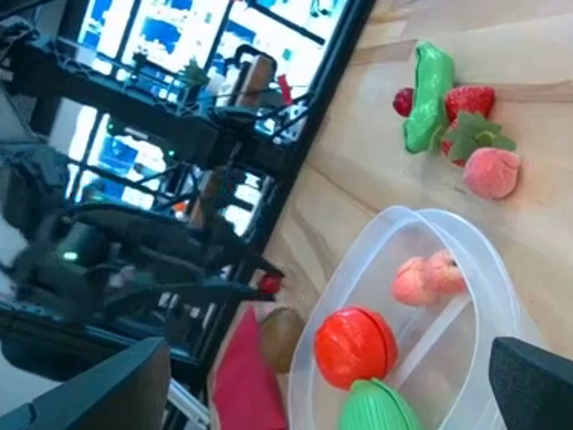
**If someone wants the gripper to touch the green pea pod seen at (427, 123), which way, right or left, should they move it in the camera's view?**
right

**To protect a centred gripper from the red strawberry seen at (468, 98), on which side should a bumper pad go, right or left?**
right

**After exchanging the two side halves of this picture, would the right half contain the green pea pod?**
no

